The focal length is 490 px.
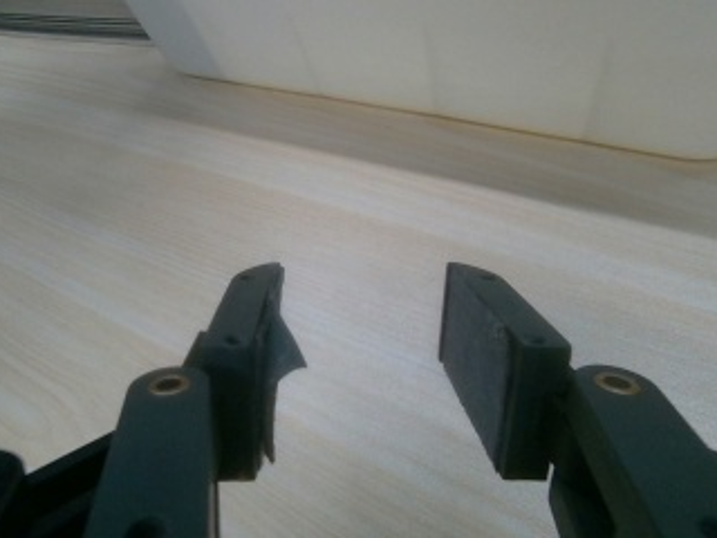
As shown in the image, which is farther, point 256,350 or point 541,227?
point 541,227

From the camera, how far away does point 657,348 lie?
0.502ft

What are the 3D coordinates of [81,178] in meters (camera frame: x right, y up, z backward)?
(-0.147, 0.048, -0.246)

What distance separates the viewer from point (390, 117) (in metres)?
0.221

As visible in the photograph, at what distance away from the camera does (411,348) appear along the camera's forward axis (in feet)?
0.549

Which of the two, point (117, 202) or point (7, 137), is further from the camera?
point (7, 137)

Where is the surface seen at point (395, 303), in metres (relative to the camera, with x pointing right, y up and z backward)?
(0.013, -0.012, -0.177)

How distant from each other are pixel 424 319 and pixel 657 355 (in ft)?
0.227

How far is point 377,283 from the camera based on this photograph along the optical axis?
0.182 meters

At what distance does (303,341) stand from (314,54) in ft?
0.392

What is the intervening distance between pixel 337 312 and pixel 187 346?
0.197 feet

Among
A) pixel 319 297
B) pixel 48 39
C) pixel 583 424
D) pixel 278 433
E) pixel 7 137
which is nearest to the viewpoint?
pixel 583 424

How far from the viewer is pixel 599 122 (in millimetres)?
178

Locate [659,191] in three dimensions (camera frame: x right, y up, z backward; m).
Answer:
(0.104, 0.027, -0.178)

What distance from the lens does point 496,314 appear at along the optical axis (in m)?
0.083

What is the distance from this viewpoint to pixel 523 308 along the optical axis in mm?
85

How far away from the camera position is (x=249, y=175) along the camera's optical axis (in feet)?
0.728

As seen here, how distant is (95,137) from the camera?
0.260 m

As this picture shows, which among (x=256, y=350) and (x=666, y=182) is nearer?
(x=256, y=350)

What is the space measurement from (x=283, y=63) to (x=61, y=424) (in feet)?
0.578

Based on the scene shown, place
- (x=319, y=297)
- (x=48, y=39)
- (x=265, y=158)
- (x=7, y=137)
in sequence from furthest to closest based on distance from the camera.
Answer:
(x=48, y=39) > (x=7, y=137) > (x=265, y=158) > (x=319, y=297)

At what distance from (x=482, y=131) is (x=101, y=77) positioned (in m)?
0.235

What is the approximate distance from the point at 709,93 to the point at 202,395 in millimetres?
167
